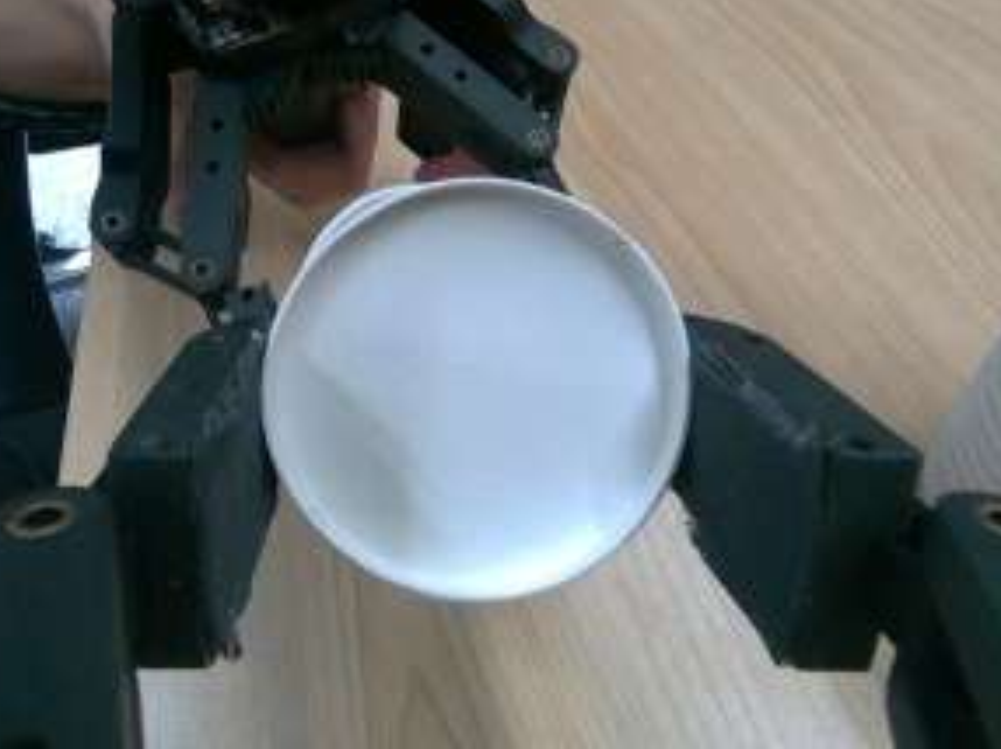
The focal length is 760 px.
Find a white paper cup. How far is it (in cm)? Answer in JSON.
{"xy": [474, 372], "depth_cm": 9.3}
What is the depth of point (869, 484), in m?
0.068
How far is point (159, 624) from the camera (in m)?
0.073
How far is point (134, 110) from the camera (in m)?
0.172
